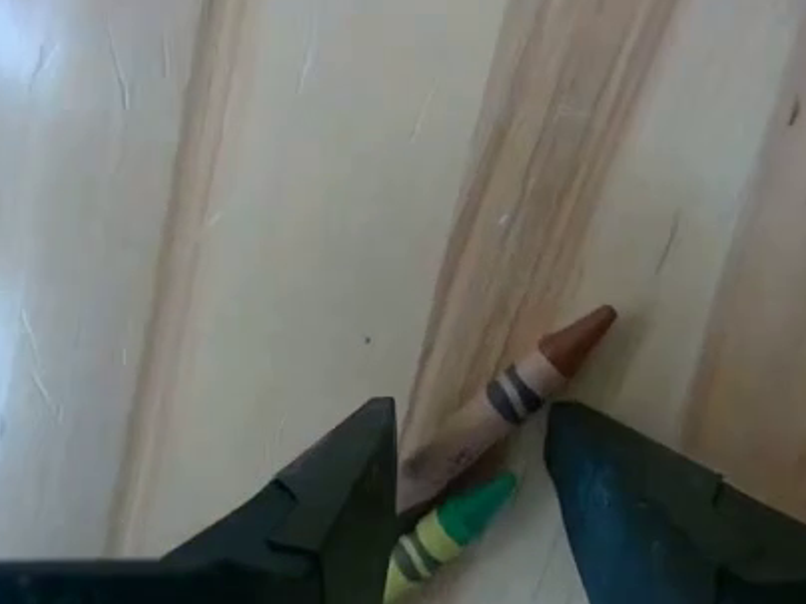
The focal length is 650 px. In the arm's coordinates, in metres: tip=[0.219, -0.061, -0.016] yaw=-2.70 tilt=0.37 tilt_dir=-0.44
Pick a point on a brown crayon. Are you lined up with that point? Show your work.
Brown crayon: pixel (525, 383)
Where the gripper would land: (480, 428)
Offset right in the image ≈ 0.008 m
Offset up in the image ≈ 0.010 m
Image right, in the arm's axes = (cos(yaw), sin(yaw)) = (cos(-2.70), sin(-2.70)) = (-0.904, -0.427)
Image up, in the arm's axes = (-sin(yaw), cos(yaw)) = (0.427, -0.904)
Move = offset right × image right + offset up × image up = 0.008 × (-0.904, -0.427) + 0.010 × (0.427, -0.904) = (-0.003, -0.012) m
New position = tip + move = (0.219, -0.061) + (-0.003, -0.012) = (0.216, -0.073) m
Distance to move = √((-0.003)² + (-0.012)²) = 0.012 m
Lined up (within 0.02 m)? 0.012 < 0.02, so yes
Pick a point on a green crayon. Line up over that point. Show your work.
Green crayon: pixel (451, 531)
Where the gripper would land: (480, 428)
Offset right in the image ≈ -0.004 m
Offset up in the image ≈ -0.015 m
Image right, in the arm's axes = (cos(yaw), sin(yaw)) = (cos(-2.70), sin(-2.70)) = (-0.904, -0.427)
Image up, in the arm's axes = (-sin(yaw), cos(yaw)) = (0.427, -0.904)
Move = offset right × image right + offset up × image up = -0.004 × (-0.904, -0.427) + (-0.015) × (0.427, -0.904) = (-0.003, 0.015) m
New position = tip + move = (0.219, -0.061) + (-0.003, 0.015) = (0.216, -0.046) m
Distance to move = √((-0.003)² + 0.015²) = 0.015 m
Already lined up (within 0.02 m)? 0.015 < 0.02, so yes
